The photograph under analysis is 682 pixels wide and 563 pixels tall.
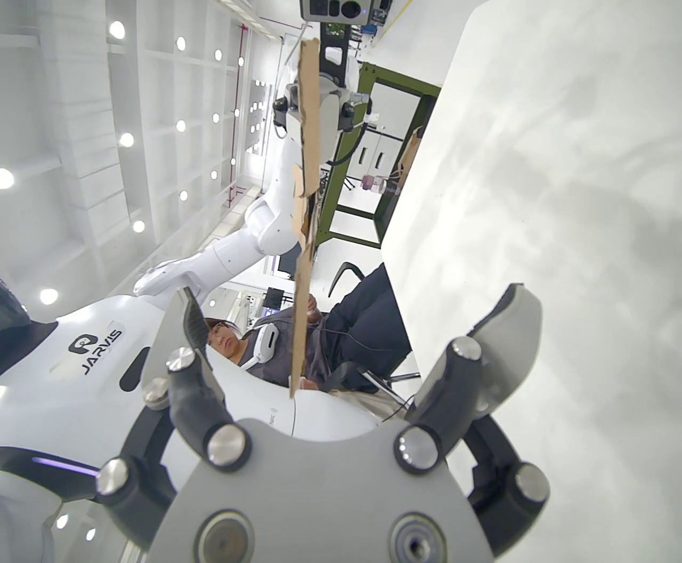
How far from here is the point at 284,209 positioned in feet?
1.683

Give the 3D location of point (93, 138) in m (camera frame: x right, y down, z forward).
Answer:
(-3.595, -1.902, 3.506)

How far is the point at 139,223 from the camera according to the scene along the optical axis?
463.2cm

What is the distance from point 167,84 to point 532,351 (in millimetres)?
6299

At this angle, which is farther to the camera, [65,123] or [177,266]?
[65,123]

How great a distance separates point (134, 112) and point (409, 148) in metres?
5.023

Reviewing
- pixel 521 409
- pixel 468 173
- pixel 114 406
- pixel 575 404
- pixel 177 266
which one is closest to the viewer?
pixel 575 404

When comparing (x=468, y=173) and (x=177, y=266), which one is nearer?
(x=468, y=173)

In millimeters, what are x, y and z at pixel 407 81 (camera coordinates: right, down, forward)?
(246, -616, 815)

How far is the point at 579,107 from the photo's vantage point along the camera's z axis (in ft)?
0.756

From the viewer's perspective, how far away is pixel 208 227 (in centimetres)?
664.8

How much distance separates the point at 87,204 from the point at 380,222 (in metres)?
4.687

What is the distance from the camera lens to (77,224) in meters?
3.724

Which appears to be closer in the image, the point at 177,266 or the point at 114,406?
the point at 114,406

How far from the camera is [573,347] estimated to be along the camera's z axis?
20.4 cm

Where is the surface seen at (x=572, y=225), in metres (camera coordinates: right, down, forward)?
(0.229, -0.039, 0.225)

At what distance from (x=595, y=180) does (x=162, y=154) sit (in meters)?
6.166

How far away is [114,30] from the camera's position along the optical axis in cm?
323.7

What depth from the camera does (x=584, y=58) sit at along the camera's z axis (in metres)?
0.226

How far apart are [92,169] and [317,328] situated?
15.607 ft

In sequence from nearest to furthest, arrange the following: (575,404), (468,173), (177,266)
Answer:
(575,404), (468,173), (177,266)

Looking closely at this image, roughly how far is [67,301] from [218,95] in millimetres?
5289

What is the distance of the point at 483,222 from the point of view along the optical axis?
13.95 inches
